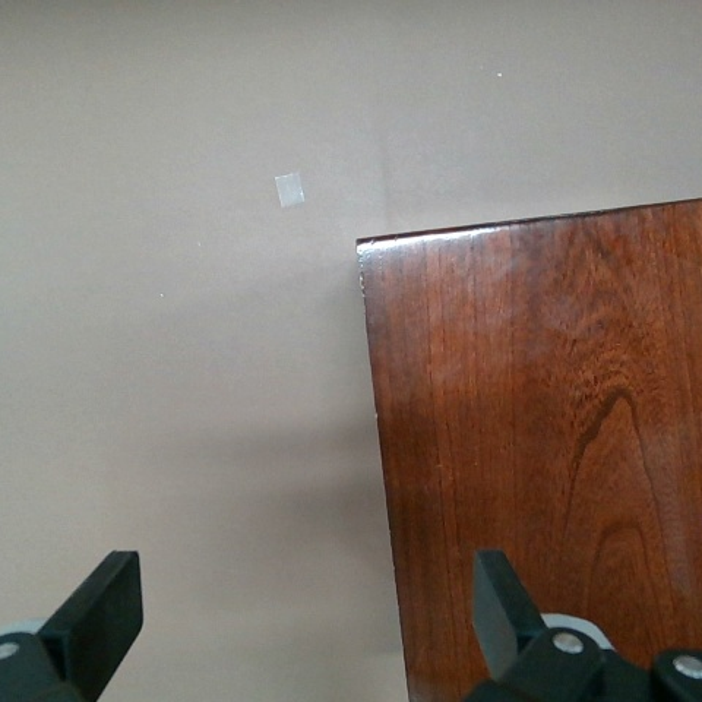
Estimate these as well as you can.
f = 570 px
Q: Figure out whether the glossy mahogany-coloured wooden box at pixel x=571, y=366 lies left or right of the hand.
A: right
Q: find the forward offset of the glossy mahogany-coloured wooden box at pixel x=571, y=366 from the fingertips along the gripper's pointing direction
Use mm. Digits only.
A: 200
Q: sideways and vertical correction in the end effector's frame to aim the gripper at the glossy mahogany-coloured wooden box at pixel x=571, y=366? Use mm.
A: right: 155, up: 39
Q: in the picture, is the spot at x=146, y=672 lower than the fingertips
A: yes
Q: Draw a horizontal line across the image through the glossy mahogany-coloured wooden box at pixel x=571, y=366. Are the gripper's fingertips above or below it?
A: below
